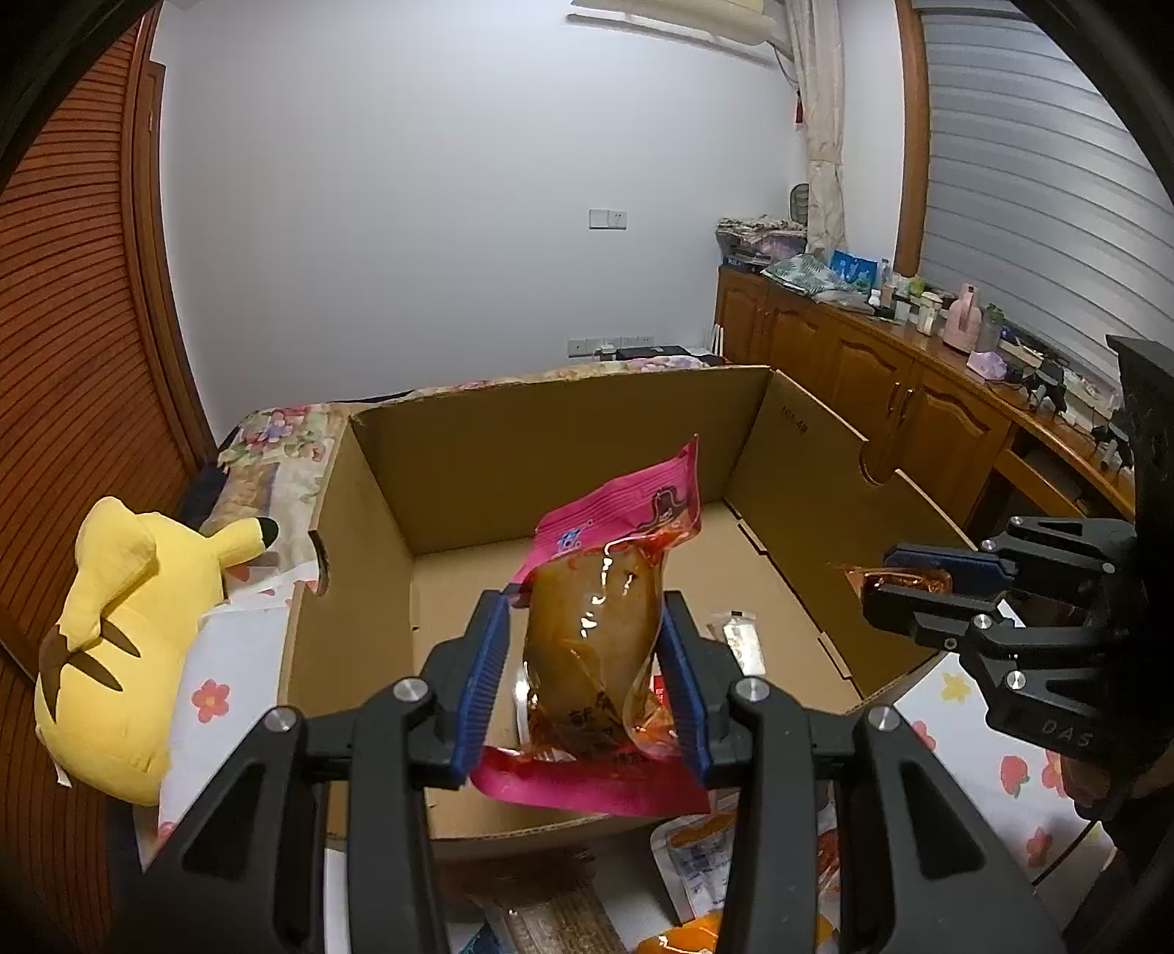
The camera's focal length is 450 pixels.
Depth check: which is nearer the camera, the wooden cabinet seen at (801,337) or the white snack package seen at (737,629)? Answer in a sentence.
Between the wooden cabinet seen at (801,337) and the white snack package seen at (737,629), the lens is nearest to the white snack package.
